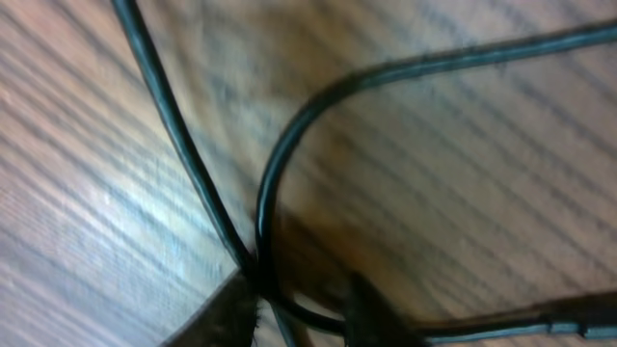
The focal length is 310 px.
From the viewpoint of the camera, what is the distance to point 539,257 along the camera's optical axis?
9.3 cm

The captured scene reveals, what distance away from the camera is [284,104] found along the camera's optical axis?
0.271 ft

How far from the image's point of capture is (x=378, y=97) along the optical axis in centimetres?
8.1

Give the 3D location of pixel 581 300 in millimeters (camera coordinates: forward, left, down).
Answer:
(96, -86, 40)

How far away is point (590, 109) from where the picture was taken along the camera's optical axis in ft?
0.264

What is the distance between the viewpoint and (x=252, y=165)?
88 mm

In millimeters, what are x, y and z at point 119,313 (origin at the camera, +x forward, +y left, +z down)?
(104, 62, 47)

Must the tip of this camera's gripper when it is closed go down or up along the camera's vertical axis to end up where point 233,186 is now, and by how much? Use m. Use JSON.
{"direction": "up", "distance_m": 0.031}

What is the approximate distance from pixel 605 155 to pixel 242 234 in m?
0.103

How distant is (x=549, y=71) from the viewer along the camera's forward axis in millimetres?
78

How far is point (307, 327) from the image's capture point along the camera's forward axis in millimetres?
102

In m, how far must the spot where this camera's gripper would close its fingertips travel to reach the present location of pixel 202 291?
0.034

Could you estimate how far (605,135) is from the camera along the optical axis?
82 mm

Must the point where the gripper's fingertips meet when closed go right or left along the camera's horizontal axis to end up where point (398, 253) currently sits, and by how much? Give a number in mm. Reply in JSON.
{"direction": "right", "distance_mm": 28}

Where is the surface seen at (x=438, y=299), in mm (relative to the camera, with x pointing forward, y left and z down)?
(98, -42, 40)

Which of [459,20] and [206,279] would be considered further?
[206,279]

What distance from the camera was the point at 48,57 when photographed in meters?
0.082

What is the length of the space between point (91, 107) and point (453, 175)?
0.102 m

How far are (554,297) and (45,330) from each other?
0.168 m

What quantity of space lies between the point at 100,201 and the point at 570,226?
0.452 ft

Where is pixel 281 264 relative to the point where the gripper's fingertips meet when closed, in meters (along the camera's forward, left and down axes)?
(0.001, 0.007, -0.006)

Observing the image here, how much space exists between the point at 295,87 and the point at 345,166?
2.5cm

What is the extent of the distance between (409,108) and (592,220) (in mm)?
63
